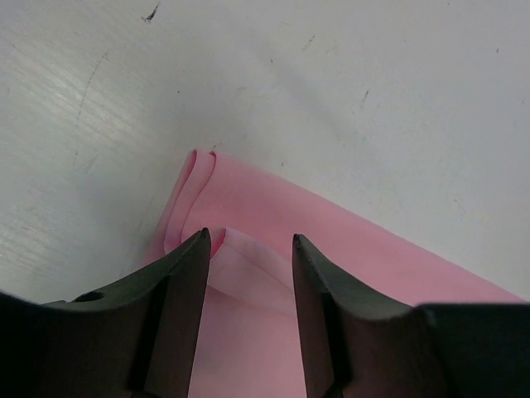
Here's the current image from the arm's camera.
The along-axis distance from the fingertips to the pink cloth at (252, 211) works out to 5.2 centimetres.
